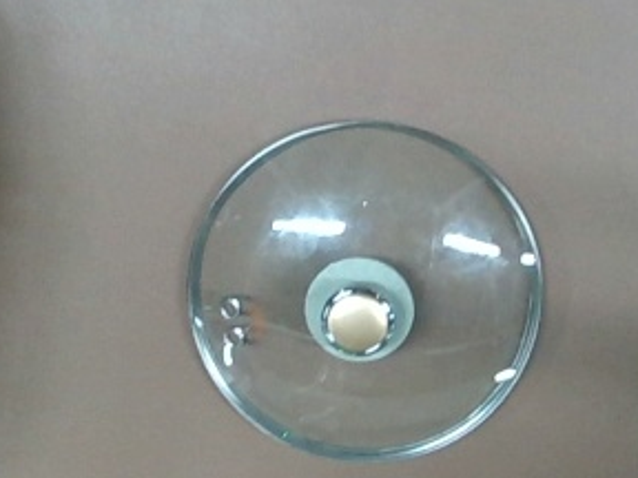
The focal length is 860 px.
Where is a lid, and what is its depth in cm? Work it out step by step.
Location: (266, 321)
Edges: (187, 291), (543, 291)
Size in the image = 543 − 187 = 356 px
True size ≈ 24.5 cm
Distance from the camera = focal length × true size ÷ size in the image = 860 × 24.5 ÷ 356 = 59.2 cm
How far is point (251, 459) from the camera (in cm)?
62.0
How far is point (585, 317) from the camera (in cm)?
58.5
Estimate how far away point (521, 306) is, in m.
0.585
